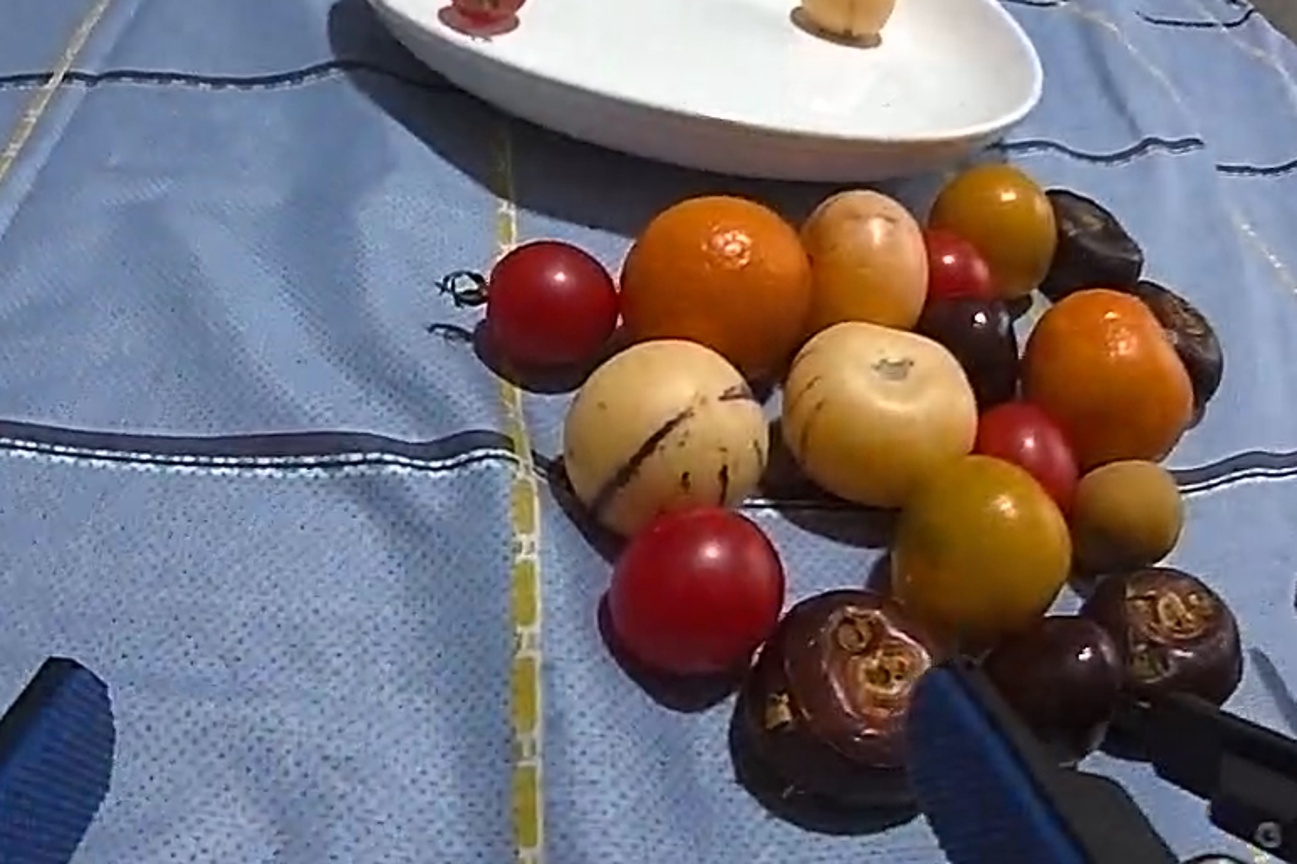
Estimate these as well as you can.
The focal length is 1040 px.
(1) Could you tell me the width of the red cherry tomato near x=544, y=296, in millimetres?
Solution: About 29 mm.
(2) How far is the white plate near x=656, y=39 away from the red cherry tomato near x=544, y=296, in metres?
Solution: About 0.181 m.
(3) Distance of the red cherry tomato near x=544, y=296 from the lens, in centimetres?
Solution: About 22.9 cm.
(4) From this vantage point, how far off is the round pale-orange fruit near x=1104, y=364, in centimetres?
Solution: About 21.0 cm.
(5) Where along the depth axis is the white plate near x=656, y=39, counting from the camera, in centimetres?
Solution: About 36.5 cm.
